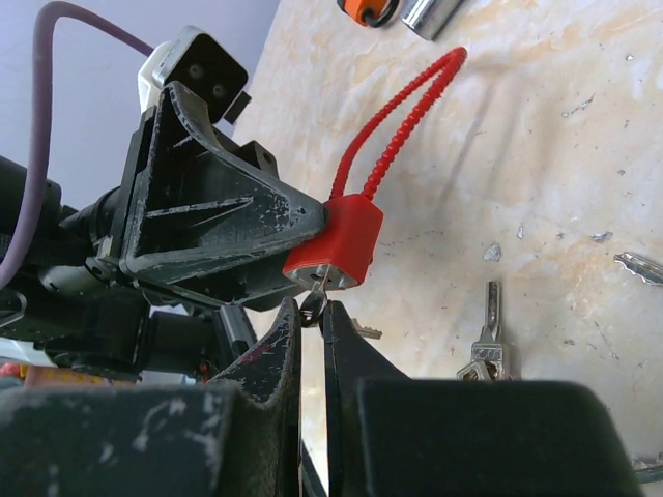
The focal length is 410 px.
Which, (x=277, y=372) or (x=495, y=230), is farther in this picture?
(x=495, y=230)

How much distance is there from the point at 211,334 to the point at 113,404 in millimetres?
420

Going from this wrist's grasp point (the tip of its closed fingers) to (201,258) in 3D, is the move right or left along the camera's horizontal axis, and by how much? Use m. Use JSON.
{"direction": "left", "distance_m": 0.046}

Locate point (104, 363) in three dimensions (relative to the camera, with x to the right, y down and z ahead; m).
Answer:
(-0.203, 0.100, 0.359)

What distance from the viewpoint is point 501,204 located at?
0.574 feet

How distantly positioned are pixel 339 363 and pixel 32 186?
18.7cm

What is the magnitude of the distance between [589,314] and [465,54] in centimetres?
14.6

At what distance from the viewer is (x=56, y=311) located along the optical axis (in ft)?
0.85

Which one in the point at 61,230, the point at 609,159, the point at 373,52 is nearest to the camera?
the point at 609,159

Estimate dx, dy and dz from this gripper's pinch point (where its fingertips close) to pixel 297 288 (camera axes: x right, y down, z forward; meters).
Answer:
(-0.011, -0.004, 0.033)

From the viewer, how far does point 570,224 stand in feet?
0.48

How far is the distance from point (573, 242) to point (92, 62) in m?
0.64

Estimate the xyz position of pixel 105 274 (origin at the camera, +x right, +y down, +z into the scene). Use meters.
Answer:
(-0.126, 0.013, 0.224)

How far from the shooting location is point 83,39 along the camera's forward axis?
0.54m

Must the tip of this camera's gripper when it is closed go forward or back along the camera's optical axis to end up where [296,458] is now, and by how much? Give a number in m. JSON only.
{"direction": "back", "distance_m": 0.092}

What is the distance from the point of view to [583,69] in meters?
0.16

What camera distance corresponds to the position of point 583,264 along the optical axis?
0.462ft

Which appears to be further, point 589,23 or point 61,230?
point 61,230

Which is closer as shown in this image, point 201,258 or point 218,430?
point 218,430

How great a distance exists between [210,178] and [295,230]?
0.186 feet

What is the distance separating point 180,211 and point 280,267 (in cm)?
4.8

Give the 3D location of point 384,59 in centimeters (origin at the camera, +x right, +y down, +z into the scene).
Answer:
(3.8, -13.6, 28.6)

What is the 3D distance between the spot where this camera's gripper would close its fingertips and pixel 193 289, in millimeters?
69

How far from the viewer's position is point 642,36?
142mm

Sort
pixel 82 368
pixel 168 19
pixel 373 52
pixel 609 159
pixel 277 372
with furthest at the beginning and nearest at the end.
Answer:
pixel 168 19, pixel 82 368, pixel 373 52, pixel 609 159, pixel 277 372

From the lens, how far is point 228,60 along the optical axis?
241 mm

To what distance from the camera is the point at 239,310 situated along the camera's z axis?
0.44 metres
